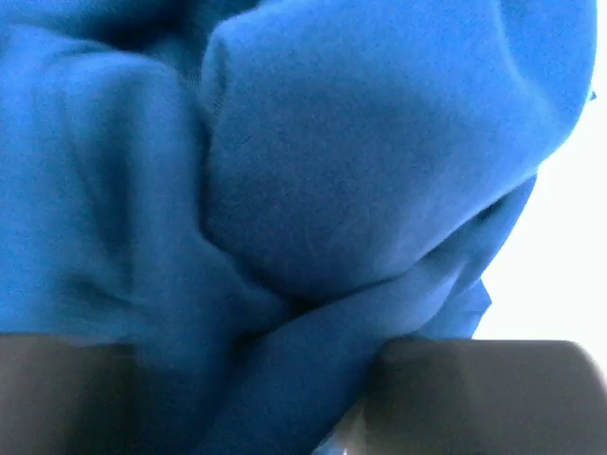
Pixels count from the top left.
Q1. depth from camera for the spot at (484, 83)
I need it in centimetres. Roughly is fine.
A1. 7 centimetres

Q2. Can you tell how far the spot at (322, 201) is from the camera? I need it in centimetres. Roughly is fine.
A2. 7 centimetres

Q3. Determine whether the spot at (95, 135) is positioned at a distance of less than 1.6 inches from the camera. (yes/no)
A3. No

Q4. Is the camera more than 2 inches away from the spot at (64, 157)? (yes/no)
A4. Yes

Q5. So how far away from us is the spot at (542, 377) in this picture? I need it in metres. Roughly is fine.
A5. 0.03 metres

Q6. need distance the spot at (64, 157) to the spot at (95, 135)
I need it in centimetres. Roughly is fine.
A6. 1 centimetre

